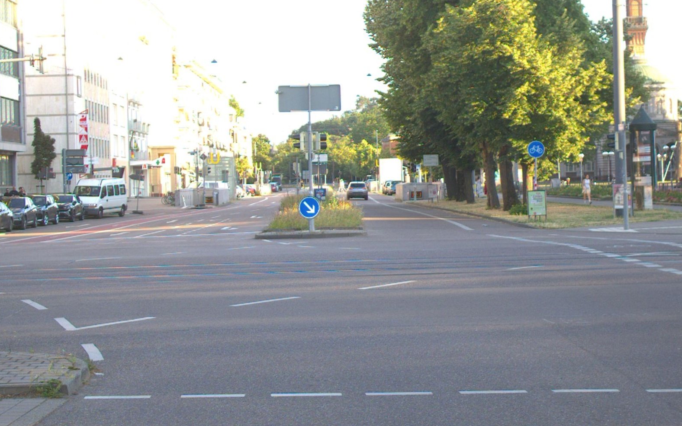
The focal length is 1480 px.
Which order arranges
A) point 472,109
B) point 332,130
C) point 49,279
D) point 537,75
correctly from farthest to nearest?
point 472,109
point 537,75
point 332,130
point 49,279

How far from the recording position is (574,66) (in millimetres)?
59952

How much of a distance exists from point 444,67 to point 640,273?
52697 millimetres

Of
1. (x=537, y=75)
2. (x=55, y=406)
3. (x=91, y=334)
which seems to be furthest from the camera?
(x=537, y=75)

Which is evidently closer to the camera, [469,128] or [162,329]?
[162,329]

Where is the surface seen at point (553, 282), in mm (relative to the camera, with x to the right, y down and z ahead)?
(3096, 1006, 21636)

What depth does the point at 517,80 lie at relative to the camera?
59.8m

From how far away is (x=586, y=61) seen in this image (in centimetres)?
6199

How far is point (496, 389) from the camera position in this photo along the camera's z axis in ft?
37.5

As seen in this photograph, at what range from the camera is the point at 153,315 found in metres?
17.8

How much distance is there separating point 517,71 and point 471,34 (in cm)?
245

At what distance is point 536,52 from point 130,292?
40005mm

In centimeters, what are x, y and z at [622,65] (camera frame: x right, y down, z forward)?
(1174, -611, 6193)

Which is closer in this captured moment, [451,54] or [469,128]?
[451,54]

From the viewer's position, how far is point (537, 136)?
61.1 meters

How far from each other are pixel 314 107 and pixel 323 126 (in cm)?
66

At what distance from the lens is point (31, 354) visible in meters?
13.0

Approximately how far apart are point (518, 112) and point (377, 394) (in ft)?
157

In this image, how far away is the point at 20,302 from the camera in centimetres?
1970

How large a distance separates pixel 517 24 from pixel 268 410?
50.3 meters

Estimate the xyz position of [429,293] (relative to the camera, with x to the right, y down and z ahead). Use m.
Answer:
(1.20, 1.09, 20.10)

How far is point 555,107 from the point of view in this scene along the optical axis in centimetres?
6010

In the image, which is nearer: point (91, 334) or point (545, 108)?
point (91, 334)
